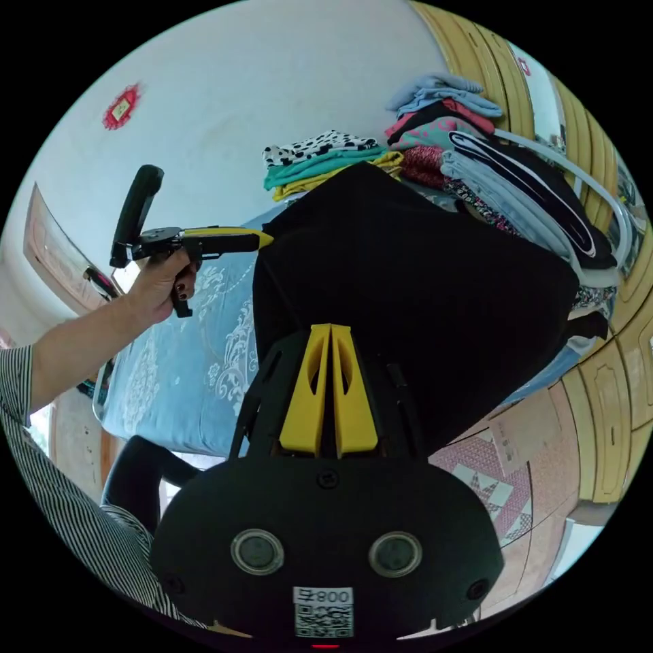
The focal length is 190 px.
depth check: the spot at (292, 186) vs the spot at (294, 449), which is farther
spot at (292, 186)
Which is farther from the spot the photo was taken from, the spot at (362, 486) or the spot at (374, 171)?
spot at (374, 171)
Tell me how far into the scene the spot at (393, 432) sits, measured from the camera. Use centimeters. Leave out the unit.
6.2
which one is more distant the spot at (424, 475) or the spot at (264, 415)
spot at (264, 415)
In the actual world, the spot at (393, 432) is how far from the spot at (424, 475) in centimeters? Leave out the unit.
2.0
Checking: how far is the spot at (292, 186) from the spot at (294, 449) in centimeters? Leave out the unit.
65.1
